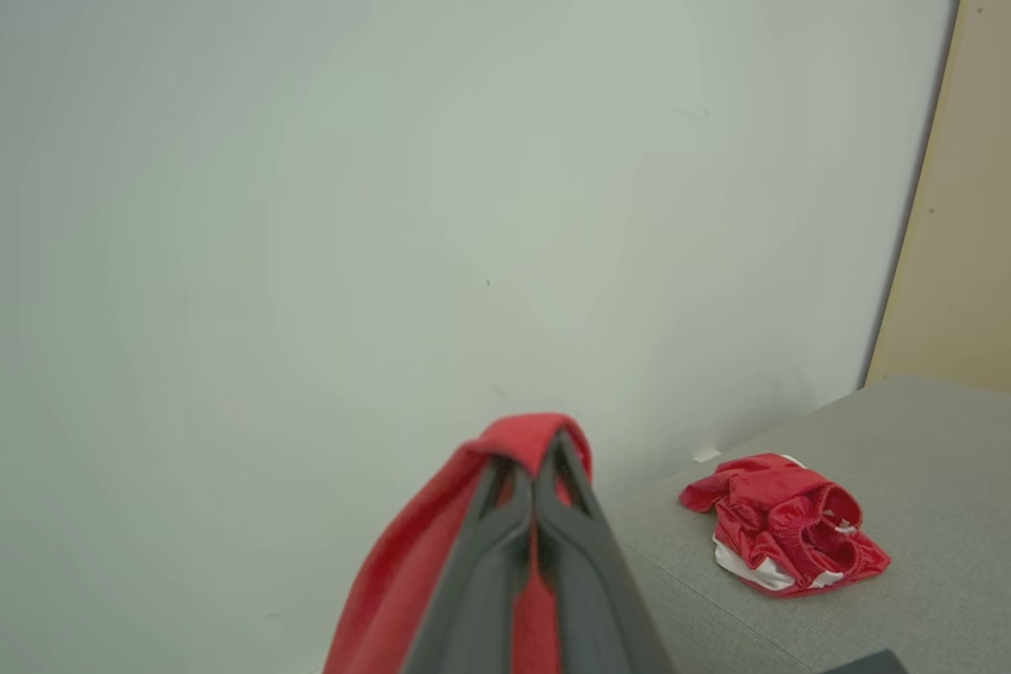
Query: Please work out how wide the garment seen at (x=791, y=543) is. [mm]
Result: Best guess: 153 millimeters.
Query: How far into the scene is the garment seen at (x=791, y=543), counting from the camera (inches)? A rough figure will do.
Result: That's 20 inches.
